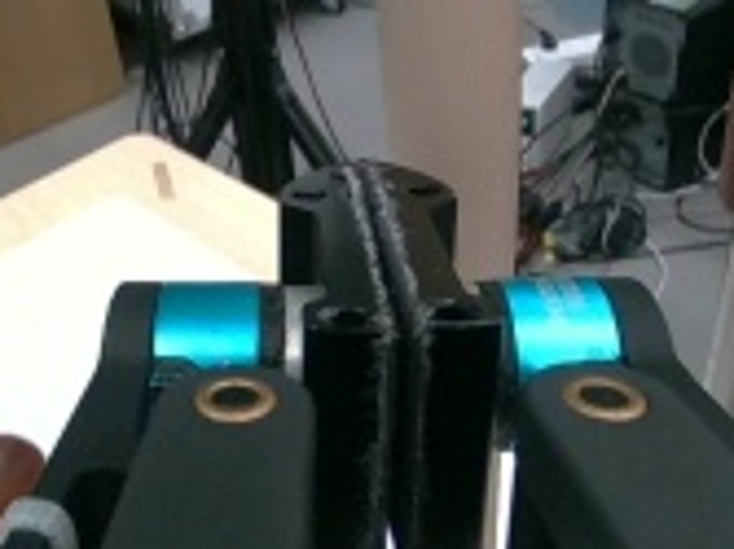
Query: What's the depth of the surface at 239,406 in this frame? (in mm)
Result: 71 mm.
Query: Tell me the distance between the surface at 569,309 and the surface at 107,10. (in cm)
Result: 236.4 cm.
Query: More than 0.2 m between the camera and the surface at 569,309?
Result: No.
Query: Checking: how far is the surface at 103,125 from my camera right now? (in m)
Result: 2.282 m.
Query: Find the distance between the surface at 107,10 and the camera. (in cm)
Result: 226.5 cm.
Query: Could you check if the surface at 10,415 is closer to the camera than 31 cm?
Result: No.
